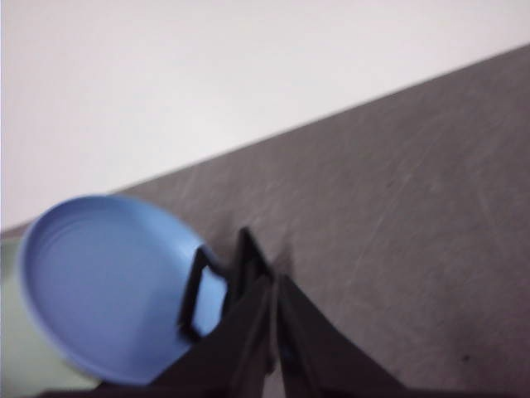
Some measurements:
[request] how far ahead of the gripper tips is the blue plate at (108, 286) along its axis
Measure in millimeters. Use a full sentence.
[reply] To be level with the blue plate at (108, 286), the gripper must still advance 189 mm.
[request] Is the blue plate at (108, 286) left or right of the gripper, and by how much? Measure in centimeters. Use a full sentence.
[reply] Lining my fingers up with the blue plate at (108, 286) takes a sideways move of 15.1 cm left.
